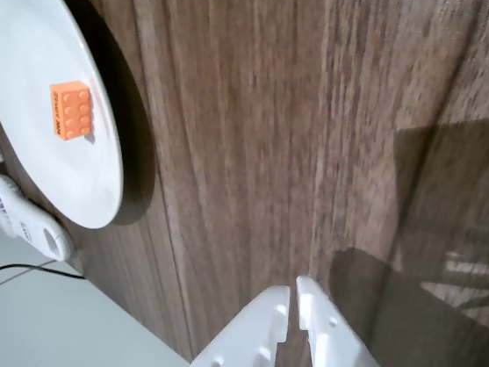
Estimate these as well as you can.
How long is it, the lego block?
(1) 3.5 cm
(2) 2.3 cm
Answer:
(1)
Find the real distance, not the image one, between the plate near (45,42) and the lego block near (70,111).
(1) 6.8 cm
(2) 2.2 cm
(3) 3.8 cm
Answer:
(1)
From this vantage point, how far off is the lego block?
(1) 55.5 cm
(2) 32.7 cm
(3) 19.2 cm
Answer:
(3)
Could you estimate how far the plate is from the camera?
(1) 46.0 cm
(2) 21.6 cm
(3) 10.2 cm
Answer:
(2)
